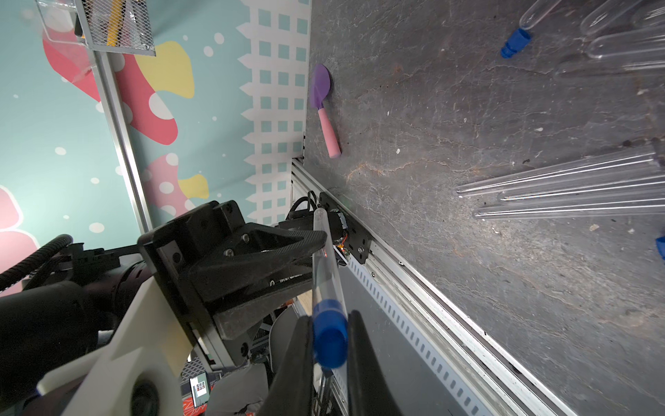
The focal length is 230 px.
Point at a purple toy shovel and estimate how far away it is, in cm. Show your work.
Location: (319, 90)
Edges: (316, 65), (329, 157)
Span in the image = sqrt((329 - 316)**2 + (157 - 65)**2) = 93 px
True span ~ 20.7 cm
Distance from the camera = focal length * true span / span in the image = 230 * 20.7 / 93 = 51.2 cm
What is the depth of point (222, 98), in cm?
59.3
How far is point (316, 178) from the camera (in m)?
0.633
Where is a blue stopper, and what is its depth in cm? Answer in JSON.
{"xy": [520, 38], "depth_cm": 21.0}
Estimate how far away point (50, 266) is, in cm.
15.0
